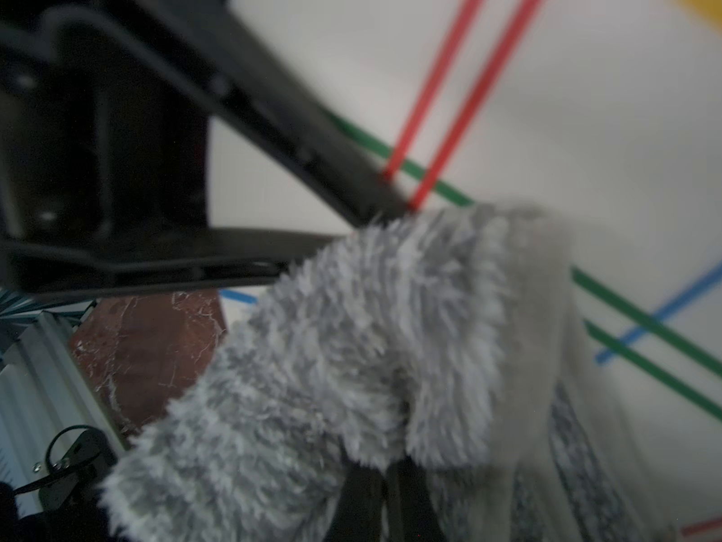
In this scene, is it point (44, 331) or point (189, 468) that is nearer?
point (189, 468)

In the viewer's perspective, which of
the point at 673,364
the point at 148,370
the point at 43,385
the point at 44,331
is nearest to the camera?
the point at 673,364

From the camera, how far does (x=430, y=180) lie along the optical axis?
60mm

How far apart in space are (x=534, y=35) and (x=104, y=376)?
49.0cm

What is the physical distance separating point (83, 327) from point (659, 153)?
1.843 ft

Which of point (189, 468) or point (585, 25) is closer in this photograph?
point (585, 25)

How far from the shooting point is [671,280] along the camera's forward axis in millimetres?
60

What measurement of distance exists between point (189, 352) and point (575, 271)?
1.261 ft

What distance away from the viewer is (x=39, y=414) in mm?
390

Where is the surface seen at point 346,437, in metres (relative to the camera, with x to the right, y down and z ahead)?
(-0.003, 0.038, 0.075)

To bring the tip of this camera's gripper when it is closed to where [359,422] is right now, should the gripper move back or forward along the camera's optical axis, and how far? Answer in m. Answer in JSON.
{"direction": "back", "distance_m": 0.022}

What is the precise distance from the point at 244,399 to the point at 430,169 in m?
0.068

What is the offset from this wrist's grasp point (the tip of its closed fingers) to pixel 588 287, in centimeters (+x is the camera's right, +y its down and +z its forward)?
(4.3, -4.6, -3.2)

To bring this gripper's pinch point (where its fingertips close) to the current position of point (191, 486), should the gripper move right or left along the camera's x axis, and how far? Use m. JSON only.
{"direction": "left", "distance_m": 0.048}

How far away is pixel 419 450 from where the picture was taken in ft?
0.234

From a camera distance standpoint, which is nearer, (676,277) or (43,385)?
(676,277)

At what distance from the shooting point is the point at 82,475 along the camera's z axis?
332 mm

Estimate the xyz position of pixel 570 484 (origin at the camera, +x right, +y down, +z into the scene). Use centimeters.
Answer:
(5.9, 5.6, 8.2)

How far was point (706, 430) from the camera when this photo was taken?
0.243ft

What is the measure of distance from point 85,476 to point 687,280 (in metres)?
0.479

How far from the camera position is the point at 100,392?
37.4 cm

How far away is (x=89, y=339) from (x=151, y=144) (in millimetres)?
470

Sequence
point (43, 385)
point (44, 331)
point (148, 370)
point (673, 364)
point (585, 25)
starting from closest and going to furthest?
point (585, 25) < point (673, 364) < point (148, 370) < point (43, 385) < point (44, 331)

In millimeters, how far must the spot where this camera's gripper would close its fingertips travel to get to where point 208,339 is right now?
311

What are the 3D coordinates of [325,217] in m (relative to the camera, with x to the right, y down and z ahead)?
(-0.008, -0.011, 0.068)

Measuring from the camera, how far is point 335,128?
57 mm

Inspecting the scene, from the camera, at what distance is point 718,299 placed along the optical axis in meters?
0.060
